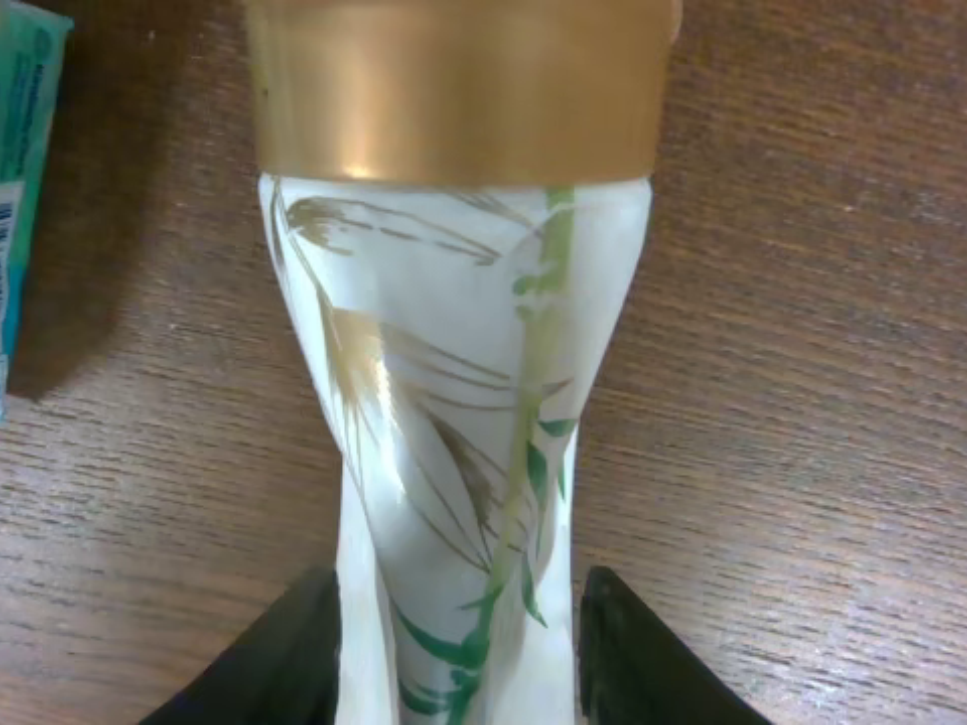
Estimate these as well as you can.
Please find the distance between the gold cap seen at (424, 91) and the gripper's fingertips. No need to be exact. roughly 3 in
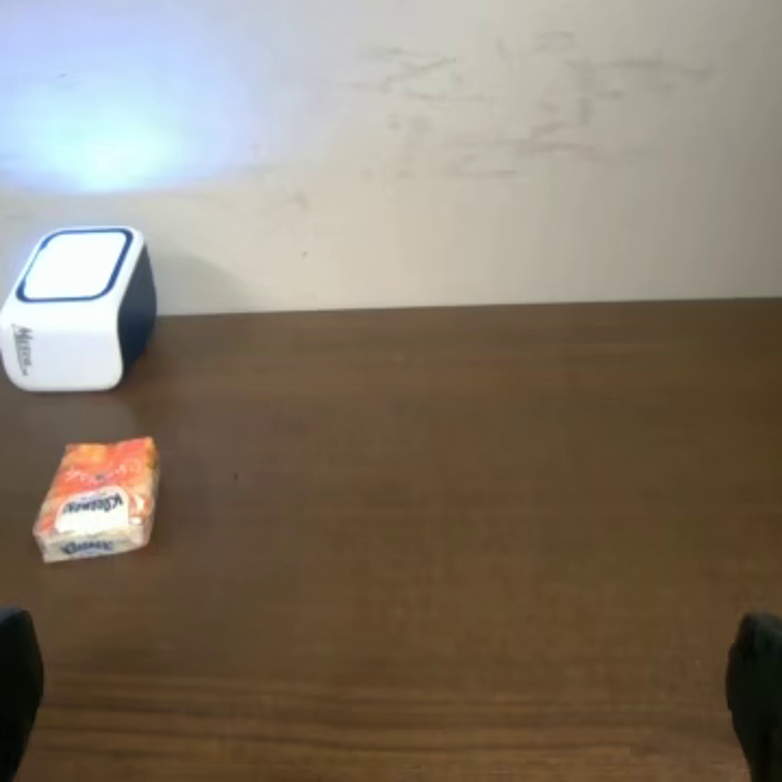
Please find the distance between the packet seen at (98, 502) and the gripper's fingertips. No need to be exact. roughly 12 in
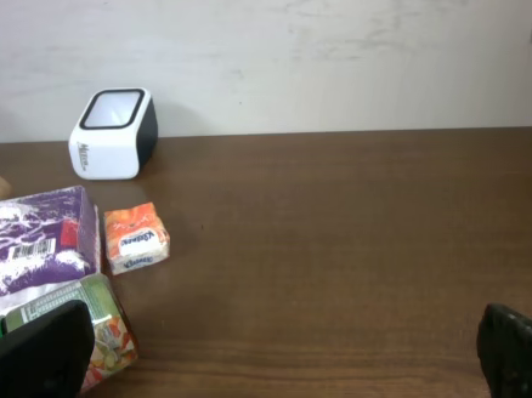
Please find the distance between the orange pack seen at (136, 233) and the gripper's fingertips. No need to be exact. roughly 12 in
